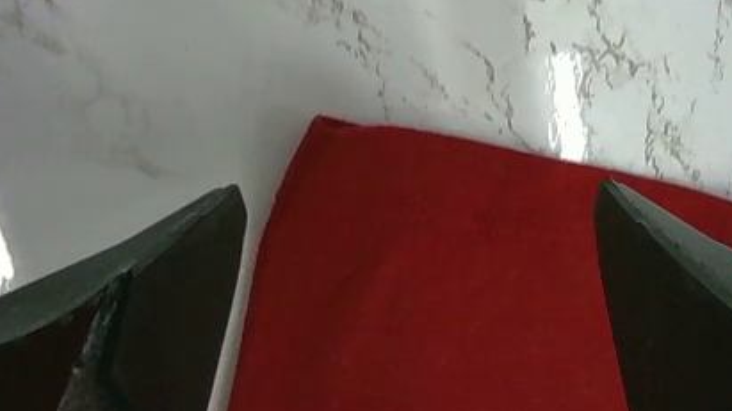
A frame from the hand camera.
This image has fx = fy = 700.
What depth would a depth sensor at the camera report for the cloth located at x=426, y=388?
Roughly 0.189 m.
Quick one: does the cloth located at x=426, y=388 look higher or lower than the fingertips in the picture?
Lower.
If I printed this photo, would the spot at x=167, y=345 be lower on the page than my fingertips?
Yes.
